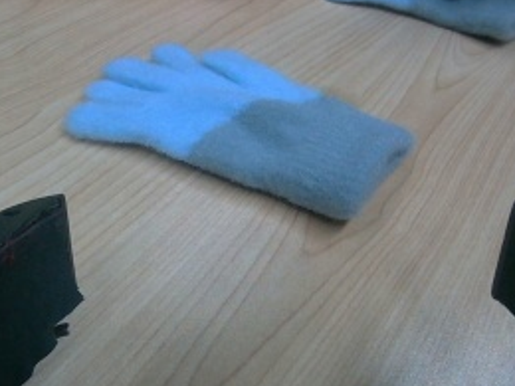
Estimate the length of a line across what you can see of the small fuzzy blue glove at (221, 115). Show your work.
Physical size: about 13.2 cm
Edge pixels: (103, 78), (394, 170)
Size in pixels = sqrt((394 - 103)^2 + (170 - 78)^2) = 305 px
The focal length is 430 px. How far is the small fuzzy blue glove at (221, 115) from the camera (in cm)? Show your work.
Depth = focal length * physical size / size in pixels = 430 * 13.2 / 305 = 18.6 cm
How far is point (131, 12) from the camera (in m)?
0.252
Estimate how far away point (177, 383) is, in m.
0.114
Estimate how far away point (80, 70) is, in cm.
21.0
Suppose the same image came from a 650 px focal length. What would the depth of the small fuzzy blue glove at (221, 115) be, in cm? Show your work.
Depth = focal length * physical size / size in pixels = 650 * 13.2 / 305 = 28.1 cm
